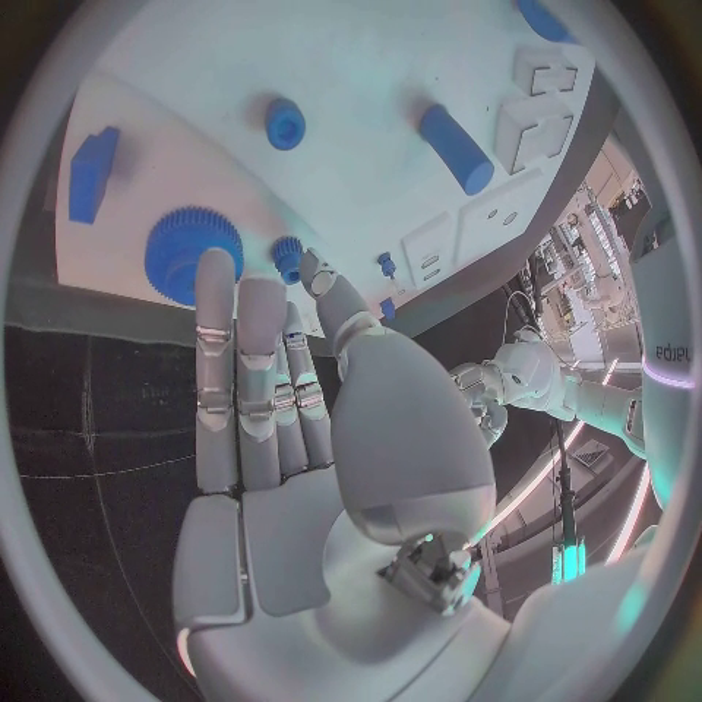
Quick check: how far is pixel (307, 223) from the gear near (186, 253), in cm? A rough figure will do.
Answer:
That's roughly 7 centimetres.
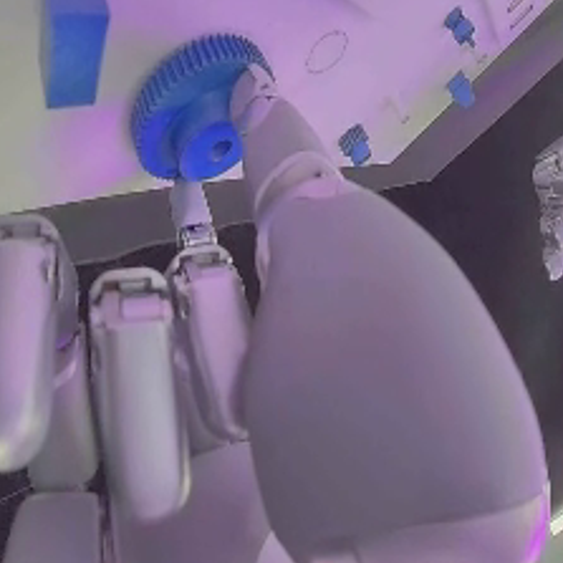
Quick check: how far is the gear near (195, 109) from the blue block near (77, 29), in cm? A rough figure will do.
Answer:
That's roughly 6 centimetres.
